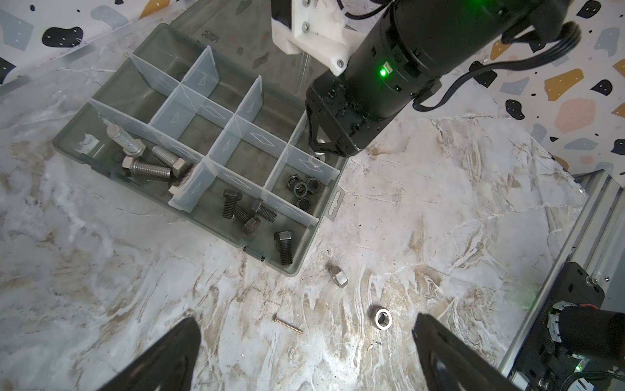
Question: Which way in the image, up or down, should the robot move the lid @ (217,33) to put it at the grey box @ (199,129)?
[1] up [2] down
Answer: [2]

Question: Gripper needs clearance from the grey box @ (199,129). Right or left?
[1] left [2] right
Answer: [2]

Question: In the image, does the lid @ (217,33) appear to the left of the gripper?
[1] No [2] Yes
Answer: [2]

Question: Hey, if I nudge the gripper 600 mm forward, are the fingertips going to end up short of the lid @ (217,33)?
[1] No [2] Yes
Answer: [1]

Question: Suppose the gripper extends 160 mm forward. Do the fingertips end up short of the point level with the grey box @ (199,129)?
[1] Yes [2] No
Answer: [1]

